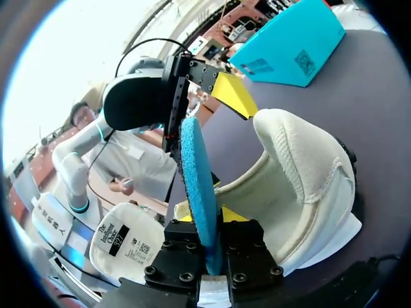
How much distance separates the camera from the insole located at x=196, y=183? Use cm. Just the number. 6.1
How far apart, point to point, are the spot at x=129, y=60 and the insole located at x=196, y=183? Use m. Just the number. 0.249
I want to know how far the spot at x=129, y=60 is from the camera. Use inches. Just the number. 6.1
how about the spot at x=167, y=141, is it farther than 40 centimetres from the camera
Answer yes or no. no
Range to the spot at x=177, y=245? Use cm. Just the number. 6.1
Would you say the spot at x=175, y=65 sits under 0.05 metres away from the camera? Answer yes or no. no
